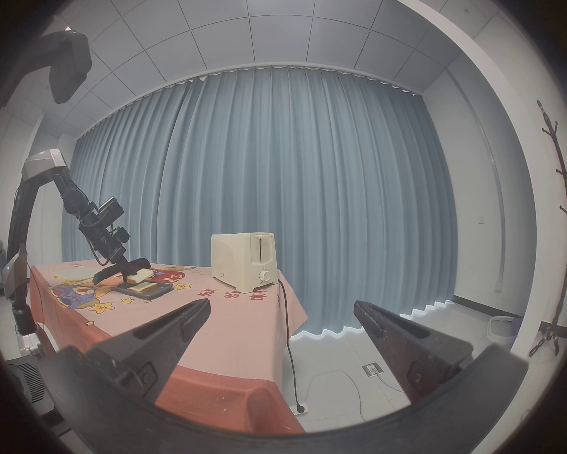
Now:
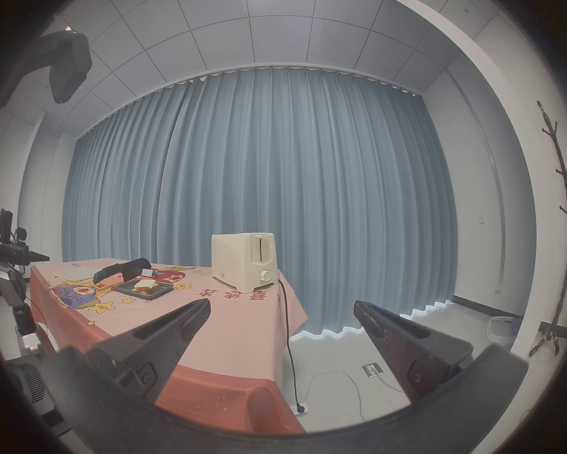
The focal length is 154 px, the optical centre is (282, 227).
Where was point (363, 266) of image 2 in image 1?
[363, 266]
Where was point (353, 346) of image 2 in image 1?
[353, 346]
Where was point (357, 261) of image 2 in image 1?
[357, 261]
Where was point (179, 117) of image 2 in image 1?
[178, 117]
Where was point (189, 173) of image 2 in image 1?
[189, 173]
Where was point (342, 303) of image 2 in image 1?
[342, 303]
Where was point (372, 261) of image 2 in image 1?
[372, 261]
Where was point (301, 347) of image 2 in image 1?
[300, 347]
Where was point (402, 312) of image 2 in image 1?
[402, 312]
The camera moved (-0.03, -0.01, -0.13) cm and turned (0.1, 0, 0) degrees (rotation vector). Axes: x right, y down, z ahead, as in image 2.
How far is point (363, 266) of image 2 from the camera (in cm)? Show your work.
In image 1: (363, 266)
Lens distortion: too large to triangulate
Depth ~ 121.8 cm
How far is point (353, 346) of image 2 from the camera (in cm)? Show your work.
In image 1: (353, 346)
Lens distortion: too large to triangulate
Depth ~ 100.3 cm
